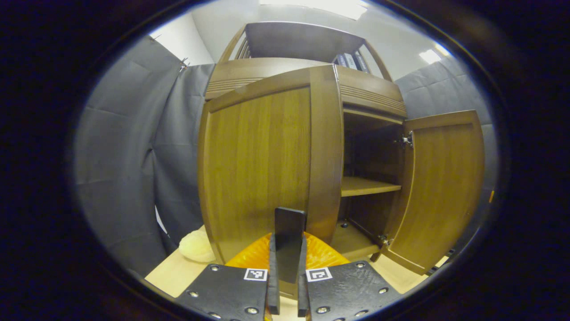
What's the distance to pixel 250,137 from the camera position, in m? 0.181 metres
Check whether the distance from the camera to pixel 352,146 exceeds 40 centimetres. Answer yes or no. yes
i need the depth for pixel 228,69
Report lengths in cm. 27.6 centimetres
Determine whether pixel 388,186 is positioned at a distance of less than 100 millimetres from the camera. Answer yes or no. no
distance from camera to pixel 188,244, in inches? 14.6 inches
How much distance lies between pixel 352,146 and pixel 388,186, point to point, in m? 0.355 metres
